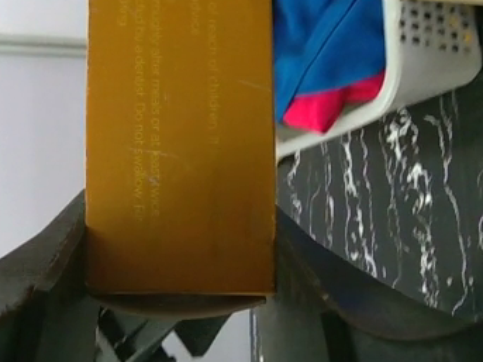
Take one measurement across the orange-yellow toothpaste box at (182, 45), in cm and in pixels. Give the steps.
Physical size: about 3.9 cm
Opposite edges: (89, 45), (271, 45)
Size in the image = 271 - 89 = 182 px
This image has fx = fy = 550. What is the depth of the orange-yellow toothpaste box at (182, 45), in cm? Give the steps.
Depth = focal length * physical size / size in the image = 550 * 3.9 / 182 = 11.8 cm
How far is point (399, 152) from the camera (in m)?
0.55
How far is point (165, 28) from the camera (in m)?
0.12
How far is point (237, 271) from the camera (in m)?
0.11
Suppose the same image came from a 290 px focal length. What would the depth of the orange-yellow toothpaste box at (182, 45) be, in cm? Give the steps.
Depth = focal length * physical size / size in the image = 290 * 3.9 / 182 = 6.2 cm
